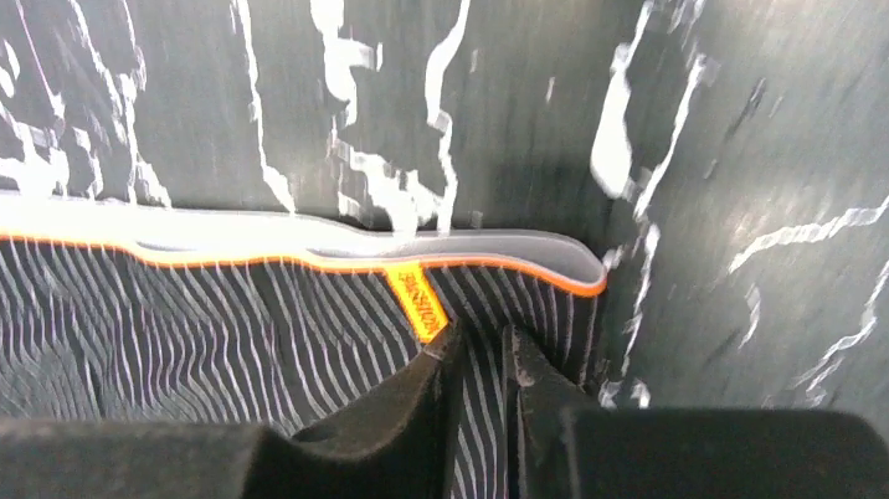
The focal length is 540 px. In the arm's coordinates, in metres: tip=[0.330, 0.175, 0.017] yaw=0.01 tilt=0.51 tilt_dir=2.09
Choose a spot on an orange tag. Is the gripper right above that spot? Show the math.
Orange tag: at (419, 301)
Spot straight below the gripper: (485, 325)
Offset right in the image: about -0.019 m
Offset up in the image: about 0.007 m
Image right, in the arm's axes = (cos(yaw), sin(yaw)) = (cos(0.01), sin(0.01)) = (1.000, 0.010)
Image up, in the arm's axes = (-sin(yaw), cos(yaw)) = (-0.010, 1.000)
Move = offset right * image right + offset up * image up = -0.019 * (1.000, 0.010) + 0.007 * (-0.010, 1.000) = (-0.019, 0.007) m
New position = tip + move = (0.330, 0.175) + (-0.019, 0.007) = (0.311, 0.182) m
Length of the move = sqrt((-0.019)^2 + 0.007^2) = 0.02025 m
Lined up (within 0.02 m)? 0.02025 >= 0.02, so no
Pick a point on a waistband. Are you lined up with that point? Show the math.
Waistband: at (292, 235)
Spot straight below the gripper: (485, 325)
Offset right in the image: about -0.058 m
Offset up in the image: about 0.024 m
Image right, in the arm's axes = (cos(yaw), sin(yaw)) = (cos(0.01), sin(0.01)) = (1.000, 0.010)
Image up, in the arm's axes = (-sin(yaw), cos(yaw)) = (-0.010, 1.000)
Move = offset right * image right + offset up * image up = -0.058 * (1.000, 0.010) + 0.024 * (-0.010, 1.000) = (-0.058, 0.023) m
New position = tip + move = (0.330, 0.175) + (-0.058, 0.023) = (0.272, 0.198) m
Length of the move = sqrt((-0.058)^2 + 0.023^2) = 0.062 m
Lined up (within 0.02 m)? 0.062 >= 0.02, so no
